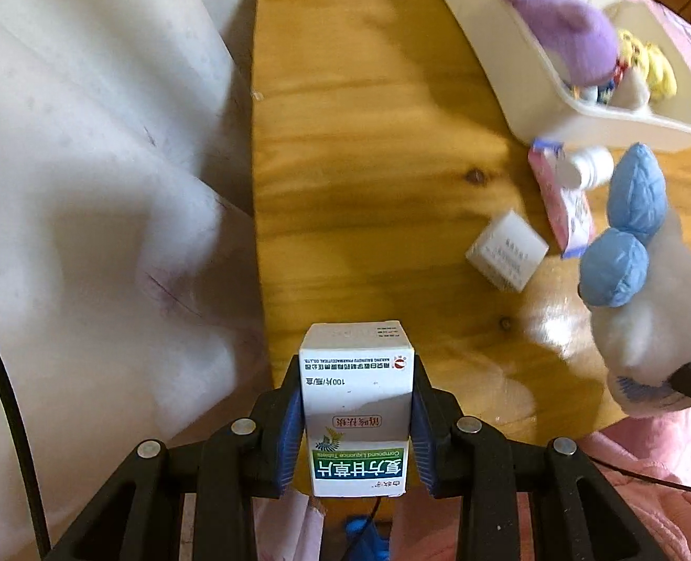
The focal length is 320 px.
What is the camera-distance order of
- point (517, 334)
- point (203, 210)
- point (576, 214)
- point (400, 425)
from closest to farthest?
point (400, 425), point (576, 214), point (517, 334), point (203, 210)

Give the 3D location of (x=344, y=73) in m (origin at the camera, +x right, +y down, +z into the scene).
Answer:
(-0.002, -0.185, 0.246)

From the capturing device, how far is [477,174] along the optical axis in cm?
22.9

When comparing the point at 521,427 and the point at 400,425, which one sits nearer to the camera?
the point at 400,425

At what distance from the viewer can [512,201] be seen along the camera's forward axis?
22.4 centimetres

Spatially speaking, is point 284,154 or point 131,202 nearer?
point 131,202

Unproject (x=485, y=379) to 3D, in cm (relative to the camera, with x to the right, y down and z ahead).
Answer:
(10.5, 7.5, 21.9)

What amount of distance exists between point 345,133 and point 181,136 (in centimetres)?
20.1

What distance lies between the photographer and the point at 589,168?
0.562ft

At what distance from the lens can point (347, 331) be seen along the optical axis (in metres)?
0.113

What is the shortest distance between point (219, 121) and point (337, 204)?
196 millimetres

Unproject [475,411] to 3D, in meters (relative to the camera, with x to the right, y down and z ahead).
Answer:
(0.099, 0.101, 0.218)

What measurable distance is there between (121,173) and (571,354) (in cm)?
36.2

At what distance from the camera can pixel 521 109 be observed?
18.2cm

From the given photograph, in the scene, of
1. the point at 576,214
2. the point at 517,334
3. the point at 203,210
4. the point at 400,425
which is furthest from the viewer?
the point at 203,210

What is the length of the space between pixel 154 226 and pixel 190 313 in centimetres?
10.7

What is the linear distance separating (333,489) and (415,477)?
147mm

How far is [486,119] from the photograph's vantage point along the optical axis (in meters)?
0.230

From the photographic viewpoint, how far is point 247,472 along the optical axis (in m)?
0.065

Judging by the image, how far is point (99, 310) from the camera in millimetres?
185

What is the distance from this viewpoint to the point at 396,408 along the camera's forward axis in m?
0.095

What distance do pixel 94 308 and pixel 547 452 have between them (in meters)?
0.262

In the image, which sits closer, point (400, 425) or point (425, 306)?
point (400, 425)
